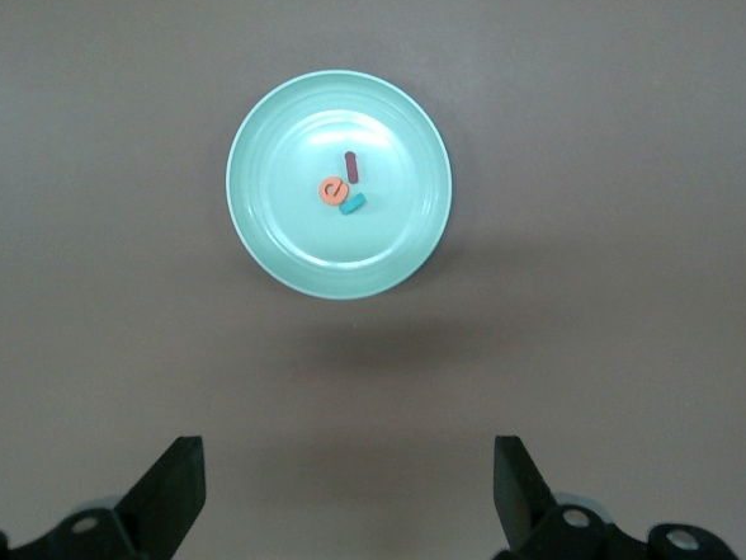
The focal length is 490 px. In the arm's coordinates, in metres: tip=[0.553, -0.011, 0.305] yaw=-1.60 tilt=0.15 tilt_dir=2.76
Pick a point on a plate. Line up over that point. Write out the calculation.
Plate: pixel (292, 144)
Spot straight below the gripper: (387, 255)
Offset right in the image ≈ -0.084 m
Offset up in the image ≈ 0.102 m
Image right, in the arm's axes = (cos(yaw), sin(yaw)) = (cos(-1.60), sin(-1.60)) = (-0.029, -1.000)
Image up, in the arm's axes = (-sin(yaw), cos(yaw)) = (1.000, -0.029)
Move = offset right × image right + offset up × image up = -0.084 × (-0.029, -1.000) + 0.102 × (1.000, -0.029) = (0.104, 0.081) m
New position = tip + move = (0.553, -0.011) + (0.104, 0.081) = (0.657, 0.070) m
Distance to move = √(0.104² + 0.081²) = 0.132 m
Lined up before the move (within 0.02 m)? 0.132 ≥ 0.02, so no
